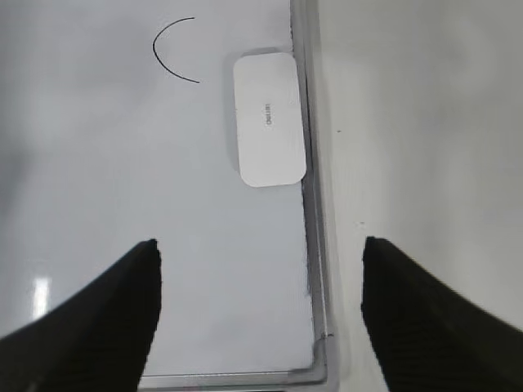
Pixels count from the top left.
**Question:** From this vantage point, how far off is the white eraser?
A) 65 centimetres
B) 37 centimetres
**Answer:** B)

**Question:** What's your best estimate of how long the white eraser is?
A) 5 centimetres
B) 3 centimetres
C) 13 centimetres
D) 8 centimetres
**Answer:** C)

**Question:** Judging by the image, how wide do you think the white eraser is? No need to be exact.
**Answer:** 6 centimetres.

